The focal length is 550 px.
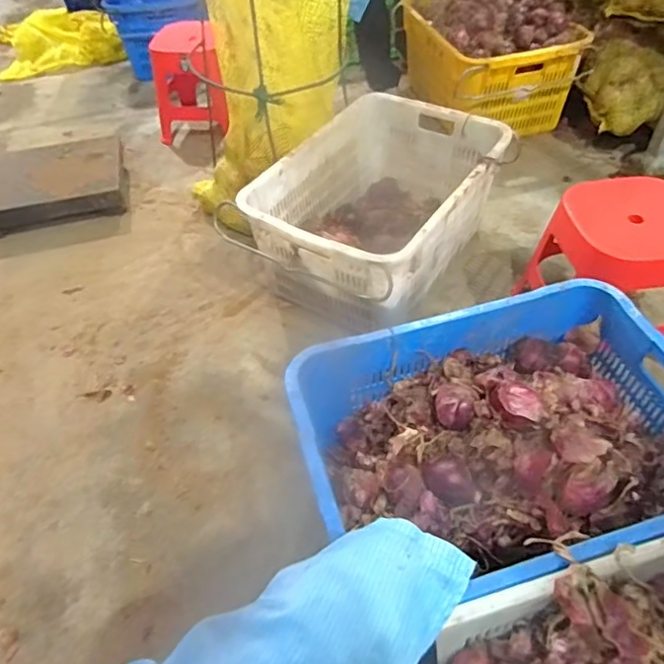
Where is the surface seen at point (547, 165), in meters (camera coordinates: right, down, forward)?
(0.694, -0.538, 1.768)

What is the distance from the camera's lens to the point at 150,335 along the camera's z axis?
1366 mm

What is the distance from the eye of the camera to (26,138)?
2.056m

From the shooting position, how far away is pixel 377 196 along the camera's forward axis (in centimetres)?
160.3

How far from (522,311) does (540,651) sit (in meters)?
0.534

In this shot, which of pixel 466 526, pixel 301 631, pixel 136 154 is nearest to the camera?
pixel 301 631

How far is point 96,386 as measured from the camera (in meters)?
1.265

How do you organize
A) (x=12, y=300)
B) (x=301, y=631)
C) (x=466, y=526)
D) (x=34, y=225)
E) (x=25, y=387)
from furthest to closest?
(x=34, y=225), (x=12, y=300), (x=25, y=387), (x=466, y=526), (x=301, y=631)

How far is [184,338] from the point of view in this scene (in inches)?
53.75

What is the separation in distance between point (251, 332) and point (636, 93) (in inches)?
51.76

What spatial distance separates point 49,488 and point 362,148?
1164 millimetres

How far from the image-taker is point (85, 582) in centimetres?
98.1

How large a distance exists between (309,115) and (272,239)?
1.377 ft

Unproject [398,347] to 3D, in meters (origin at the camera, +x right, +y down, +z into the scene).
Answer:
(0.113, 0.027, 0.938)

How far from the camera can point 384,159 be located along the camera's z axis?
1.588 metres

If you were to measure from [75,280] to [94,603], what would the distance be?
0.893 metres

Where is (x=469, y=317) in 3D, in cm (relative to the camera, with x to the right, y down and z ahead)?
(23.7, -2.5, 94.4)

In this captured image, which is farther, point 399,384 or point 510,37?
point 510,37

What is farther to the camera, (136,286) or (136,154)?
(136,154)

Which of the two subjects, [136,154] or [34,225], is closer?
[34,225]

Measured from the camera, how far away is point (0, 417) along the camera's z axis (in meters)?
1.228

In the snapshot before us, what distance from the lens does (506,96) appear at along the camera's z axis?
1724mm

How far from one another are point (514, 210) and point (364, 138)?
486mm
